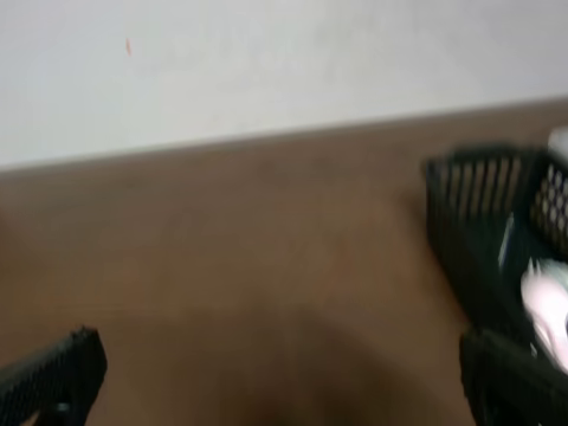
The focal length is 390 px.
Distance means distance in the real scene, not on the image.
**How much is the distance from point column 491, row 127 to point column 201, row 252? Reply in plain English.**
Approximately 18 inches.

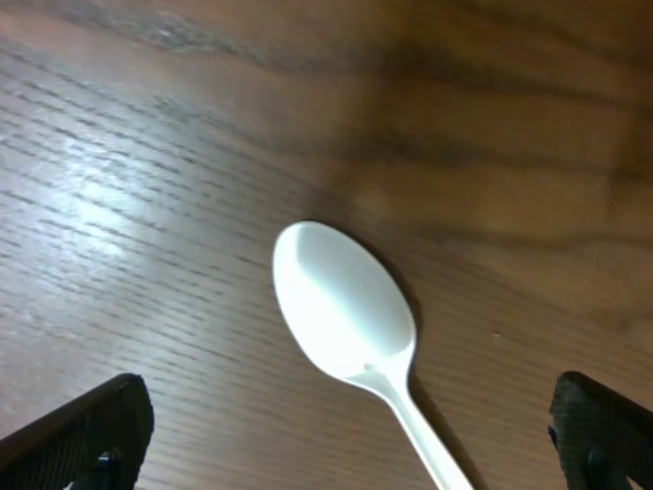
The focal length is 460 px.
**How much is the distance from point column 349, row 59 to point column 553, row 79? Reply in plain English.**
Approximately 2 inches.

